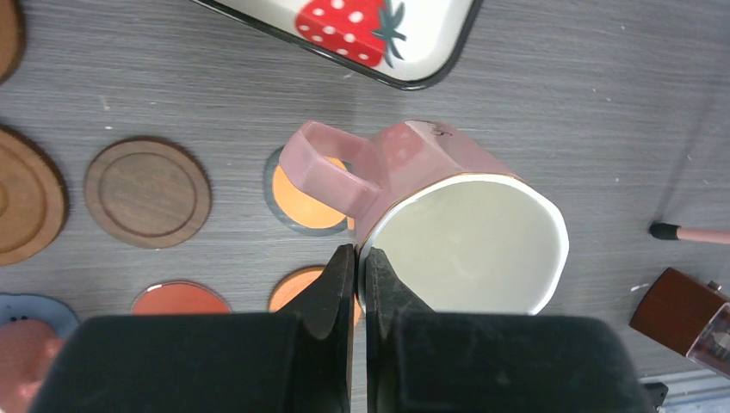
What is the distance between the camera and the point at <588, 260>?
0.432 metres.
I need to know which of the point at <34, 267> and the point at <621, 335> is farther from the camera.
The point at <621, 335>.
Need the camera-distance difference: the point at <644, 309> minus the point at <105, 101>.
0.211 metres.
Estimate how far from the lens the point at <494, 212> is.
0.166 metres.
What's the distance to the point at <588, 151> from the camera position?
0.380 metres.
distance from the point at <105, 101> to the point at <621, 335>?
0.629 metres.
